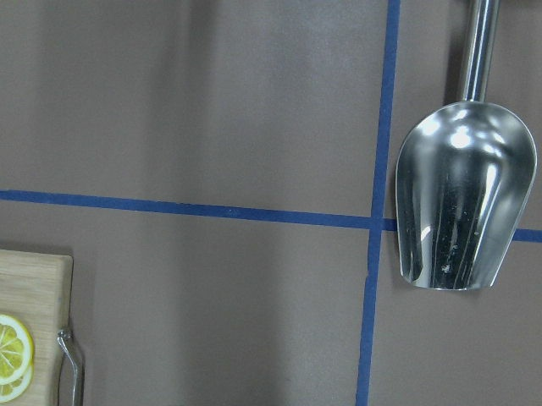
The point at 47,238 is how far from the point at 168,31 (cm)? My estimate is 21.2 centimeters.
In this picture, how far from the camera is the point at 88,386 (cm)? The depth is 34.6 centimeters.
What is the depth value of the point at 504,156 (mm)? Approximately 278 millimeters.
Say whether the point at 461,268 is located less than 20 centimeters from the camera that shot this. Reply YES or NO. NO
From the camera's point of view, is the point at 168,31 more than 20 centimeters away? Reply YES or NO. YES
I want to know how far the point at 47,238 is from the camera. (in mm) About 349 millimeters from the camera.
